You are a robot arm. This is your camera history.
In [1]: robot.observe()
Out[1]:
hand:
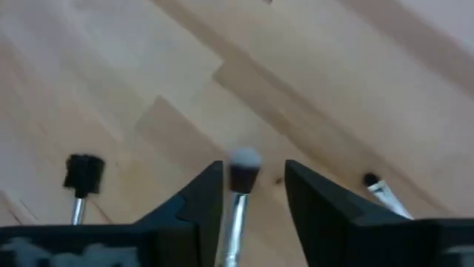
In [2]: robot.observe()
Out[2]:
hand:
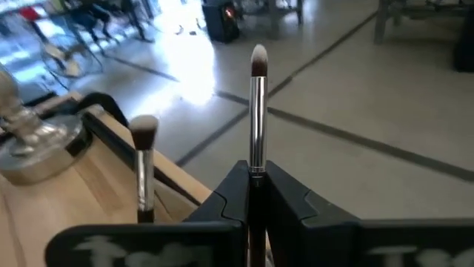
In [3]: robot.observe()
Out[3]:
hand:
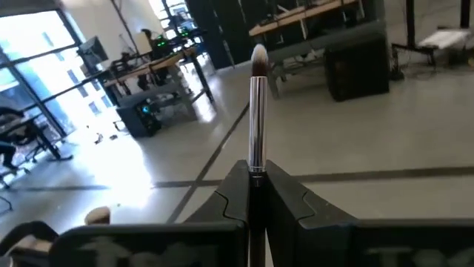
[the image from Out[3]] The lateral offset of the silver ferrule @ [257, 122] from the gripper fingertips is 2 mm to the left.
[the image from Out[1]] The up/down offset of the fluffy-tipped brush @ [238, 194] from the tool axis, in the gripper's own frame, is 32 mm down.
